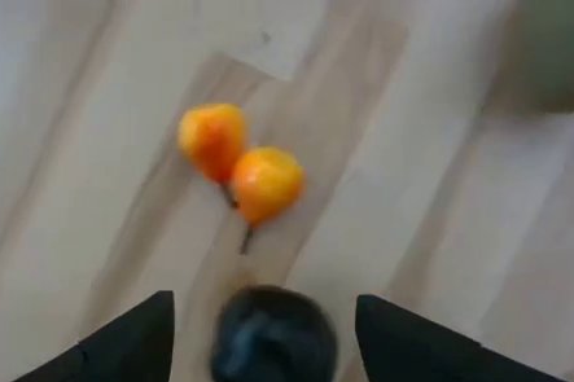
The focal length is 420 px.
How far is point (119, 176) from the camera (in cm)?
20.7
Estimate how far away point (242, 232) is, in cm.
20.3
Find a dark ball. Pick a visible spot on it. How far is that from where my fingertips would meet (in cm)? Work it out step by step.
Where the fingertips would meet: at (266, 310), depth ~ 11.0 cm
Dark ball: at (274, 348), depth ~ 15.5 cm
Ahead = object depth - fingertip depth = 15.5 - 11.0 = 4.5 cm
Right of the fingertips ~ 0.7 cm
Down from the fingertips ~ 2.2 cm
Distance = sqrt(ahead**2 + right**2 + down**2) = sqrt(4.5**2 + 0.7**2 + 2.2**2) = 5.1 cm
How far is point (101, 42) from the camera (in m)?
0.206
